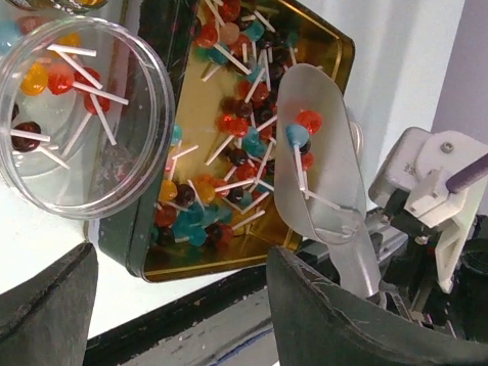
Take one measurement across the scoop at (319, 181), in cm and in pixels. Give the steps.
Physical size ~ 5.4 cm
Edges: (274, 189), (361, 175)
Size in the image = sqrt((361 - 274)**2 + (189 - 175)**2) = 88 px
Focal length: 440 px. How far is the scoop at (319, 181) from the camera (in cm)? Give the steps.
Distance = focal length * physical size / size in the image = 440 * 5.4 / 88 = 27.0 cm
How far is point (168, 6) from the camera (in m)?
0.219
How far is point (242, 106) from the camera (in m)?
0.317
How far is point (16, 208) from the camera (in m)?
0.233
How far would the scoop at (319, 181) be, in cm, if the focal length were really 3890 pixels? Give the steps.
Distance = focal length * physical size / size in the image = 3890 * 5.4 / 88 = 238.7 cm
